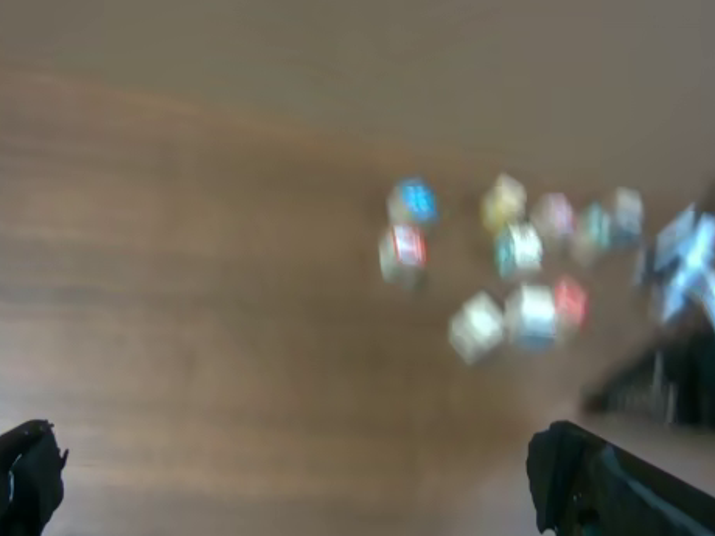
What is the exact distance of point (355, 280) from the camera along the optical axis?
1.438 ft

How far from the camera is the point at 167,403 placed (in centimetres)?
32.5

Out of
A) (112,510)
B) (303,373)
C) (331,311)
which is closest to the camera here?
(112,510)

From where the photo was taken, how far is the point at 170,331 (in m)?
0.354

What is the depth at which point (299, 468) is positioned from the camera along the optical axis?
0.332 m

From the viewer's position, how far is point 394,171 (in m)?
0.537

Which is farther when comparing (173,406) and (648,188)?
(648,188)

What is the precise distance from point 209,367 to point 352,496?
0.131 metres

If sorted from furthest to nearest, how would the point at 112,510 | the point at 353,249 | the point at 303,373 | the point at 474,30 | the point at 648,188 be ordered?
the point at 648,188, the point at 474,30, the point at 353,249, the point at 303,373, the point at 112,510

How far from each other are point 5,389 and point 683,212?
0.758 m

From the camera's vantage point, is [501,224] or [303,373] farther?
[501,224]

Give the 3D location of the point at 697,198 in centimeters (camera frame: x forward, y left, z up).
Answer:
(71.7, -44.9, 9.3)

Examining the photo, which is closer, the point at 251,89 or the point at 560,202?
the point at 251,89

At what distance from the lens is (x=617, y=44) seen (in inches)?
20.56

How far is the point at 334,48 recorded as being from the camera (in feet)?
1.586

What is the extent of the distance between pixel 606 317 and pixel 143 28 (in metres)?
0.518

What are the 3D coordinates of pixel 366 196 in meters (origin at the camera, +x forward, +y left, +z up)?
(0.503, -0.007, 0.071)

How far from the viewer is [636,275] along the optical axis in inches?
22.67

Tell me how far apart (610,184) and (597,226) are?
0.116 meters

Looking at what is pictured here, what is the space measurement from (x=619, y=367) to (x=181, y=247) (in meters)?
0.406

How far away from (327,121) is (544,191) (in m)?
0.266

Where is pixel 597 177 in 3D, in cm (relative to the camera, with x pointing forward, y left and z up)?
(66.6, -29.9, 11.3)

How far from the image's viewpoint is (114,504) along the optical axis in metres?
0.282
